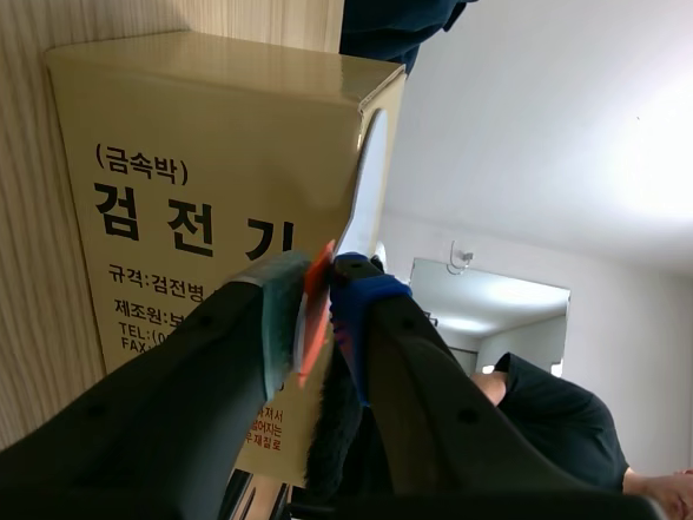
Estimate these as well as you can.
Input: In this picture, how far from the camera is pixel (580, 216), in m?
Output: about 2.026 m
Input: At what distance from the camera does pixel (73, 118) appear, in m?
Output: about 0.150 m
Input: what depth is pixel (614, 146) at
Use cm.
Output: about 151.8 cm
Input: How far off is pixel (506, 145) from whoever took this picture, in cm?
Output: about 169.6 cm
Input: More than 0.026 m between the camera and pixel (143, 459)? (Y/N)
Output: Y
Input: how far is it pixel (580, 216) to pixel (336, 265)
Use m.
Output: about 2.191 m
